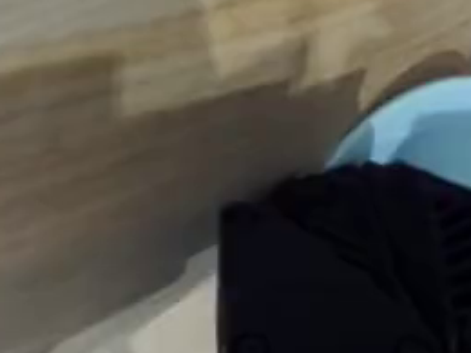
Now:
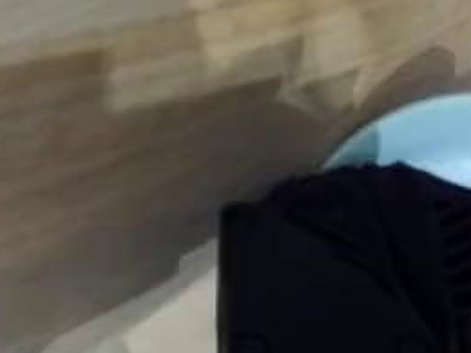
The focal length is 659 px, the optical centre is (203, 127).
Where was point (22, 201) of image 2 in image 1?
[18, 206]
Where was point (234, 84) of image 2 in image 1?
[235, 85]
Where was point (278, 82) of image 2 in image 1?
[285, 81]
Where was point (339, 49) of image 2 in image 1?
[344, 48]
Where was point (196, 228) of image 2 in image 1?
[197, 231]
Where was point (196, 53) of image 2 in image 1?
[200, 53]
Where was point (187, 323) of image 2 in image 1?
[190, 325]
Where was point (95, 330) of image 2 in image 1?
[95, 334]
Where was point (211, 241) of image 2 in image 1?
[214, 243]
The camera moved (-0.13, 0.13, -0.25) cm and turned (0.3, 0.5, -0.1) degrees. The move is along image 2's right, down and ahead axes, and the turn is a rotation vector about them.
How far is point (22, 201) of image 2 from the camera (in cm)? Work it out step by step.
Match in image 1: (18, 206)
Lens distortion: small
With the camera's turn undone = (18, 206) rotated by (-0.3, -0.5, 0.1) degrees = (12, 209)
Parallax in x = 12 - 22 = -10 px
Pixels from centre = 12 - 203 = -191 px
Depth = (focal length * move right - pixels from centre * move ahead) / parallax = (659 * (-0.13) - (-191) * (-0.25)) / (-10) = (-85.67 - 47.75) / (-10) = -133.42 / (-10) = 13.3 cm
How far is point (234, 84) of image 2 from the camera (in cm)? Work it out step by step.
Match in image 1: (235, 85)
Lens distortion: small
With the camera's turn undone = (235, 85) rotated by (-0.3, -0.5, 0.1) degrees = (229, 89)
Parallax in x = 229 - 234 = -5 px, too small to triangulate
Depth by eye ~ 15.3 cm
